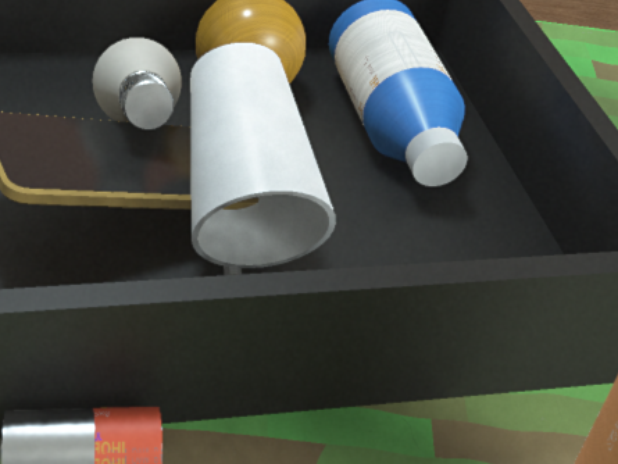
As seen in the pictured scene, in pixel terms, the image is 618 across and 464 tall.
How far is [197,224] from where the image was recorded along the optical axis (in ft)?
1.59

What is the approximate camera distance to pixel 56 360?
0.42 metres

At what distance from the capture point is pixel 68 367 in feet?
1.38

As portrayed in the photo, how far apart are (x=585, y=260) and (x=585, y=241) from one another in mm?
96

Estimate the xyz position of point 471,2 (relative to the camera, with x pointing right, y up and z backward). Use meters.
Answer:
(0.101, 0.143, -0.667)

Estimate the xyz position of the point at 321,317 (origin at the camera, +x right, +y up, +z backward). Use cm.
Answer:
(0.5, -3.5, -43.7)

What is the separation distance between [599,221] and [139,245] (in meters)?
0.23

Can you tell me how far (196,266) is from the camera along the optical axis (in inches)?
20.88

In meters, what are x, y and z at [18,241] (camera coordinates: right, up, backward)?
(-0.144, -0.005, -0.524)

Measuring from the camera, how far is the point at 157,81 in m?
0.53

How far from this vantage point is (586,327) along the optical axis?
48.4 cm

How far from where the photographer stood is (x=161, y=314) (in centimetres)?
41.4

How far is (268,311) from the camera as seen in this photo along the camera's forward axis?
1.402 ft

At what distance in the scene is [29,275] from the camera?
0.51 m
